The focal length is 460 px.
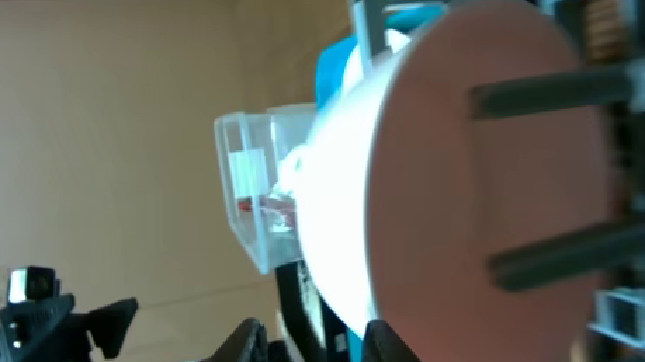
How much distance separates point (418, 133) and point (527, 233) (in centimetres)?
5.6

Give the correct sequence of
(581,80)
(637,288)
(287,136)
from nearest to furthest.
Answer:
(581,80)
(637,288)
(287,136)

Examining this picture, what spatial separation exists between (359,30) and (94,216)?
0.925m

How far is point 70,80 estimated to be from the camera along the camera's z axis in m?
0.909

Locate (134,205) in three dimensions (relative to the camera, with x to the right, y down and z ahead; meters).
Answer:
(-0.405, 0.053, 0.972)

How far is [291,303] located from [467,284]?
2.338 ft

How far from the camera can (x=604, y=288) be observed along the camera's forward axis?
0.192m

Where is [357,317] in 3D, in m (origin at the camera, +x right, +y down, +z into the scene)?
(0.010, 0.039, 0.131)

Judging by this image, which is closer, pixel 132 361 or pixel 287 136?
pixel 287 136

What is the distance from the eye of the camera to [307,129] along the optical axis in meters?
0.516

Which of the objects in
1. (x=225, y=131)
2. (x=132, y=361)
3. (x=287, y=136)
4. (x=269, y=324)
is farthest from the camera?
(x=269, y=324)

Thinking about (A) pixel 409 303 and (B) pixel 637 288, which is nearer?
(A) pixel 409 303

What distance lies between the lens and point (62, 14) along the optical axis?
2.916 ft

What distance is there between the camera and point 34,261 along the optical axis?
3.010 feet

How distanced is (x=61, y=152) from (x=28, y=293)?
1.581ft

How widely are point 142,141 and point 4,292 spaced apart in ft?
1.347

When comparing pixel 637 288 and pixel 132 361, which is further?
pixel 132 361

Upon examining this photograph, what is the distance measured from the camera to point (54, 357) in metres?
0.501

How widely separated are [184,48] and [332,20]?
0.602 m

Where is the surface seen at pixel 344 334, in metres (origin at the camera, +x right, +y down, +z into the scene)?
(0.028, 0.190, 0.566)

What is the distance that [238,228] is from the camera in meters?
0.758

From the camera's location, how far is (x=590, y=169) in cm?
17.1

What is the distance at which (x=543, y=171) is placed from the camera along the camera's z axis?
15.8 centimetres
